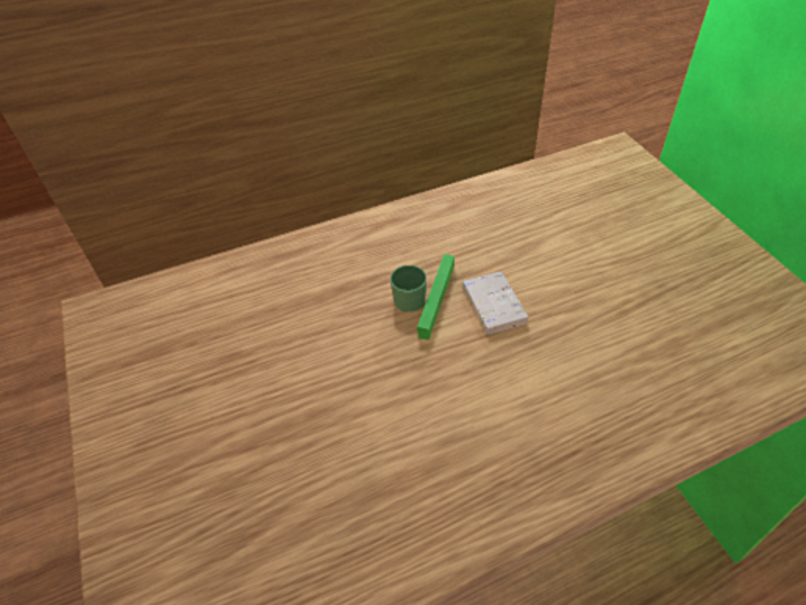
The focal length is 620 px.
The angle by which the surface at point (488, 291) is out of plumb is 90°.
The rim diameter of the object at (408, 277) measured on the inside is 42 millimeters.
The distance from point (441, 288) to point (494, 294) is 68 millimeters.
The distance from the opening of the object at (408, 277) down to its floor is 38 millimeters.
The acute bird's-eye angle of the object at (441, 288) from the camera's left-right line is 73°.
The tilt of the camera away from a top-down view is 41°.
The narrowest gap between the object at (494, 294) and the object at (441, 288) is 19 millimeters.
